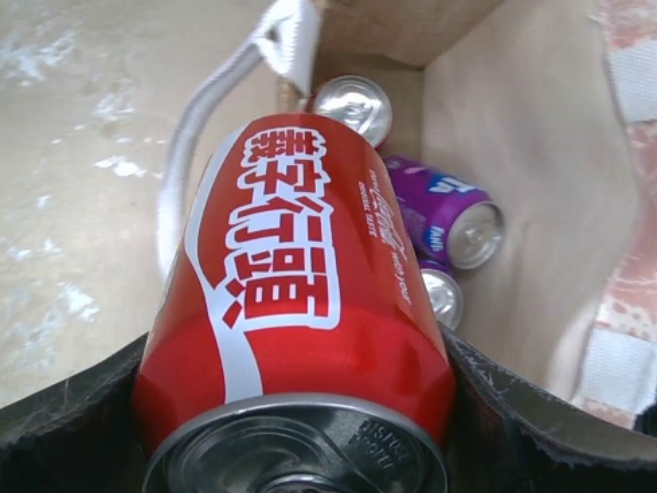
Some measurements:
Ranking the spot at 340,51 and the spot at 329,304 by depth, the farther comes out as the spot at 340,51.
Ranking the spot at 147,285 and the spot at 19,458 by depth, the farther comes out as the spot at 147,285.
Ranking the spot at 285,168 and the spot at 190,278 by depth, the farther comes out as the spot at 285,168.
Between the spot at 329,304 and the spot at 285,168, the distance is 5.0 cm.
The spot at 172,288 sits 10.6 cm from the camera.
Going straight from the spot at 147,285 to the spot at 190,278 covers 38.3 cm.
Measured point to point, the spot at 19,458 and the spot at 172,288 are 4.6 cm apart.
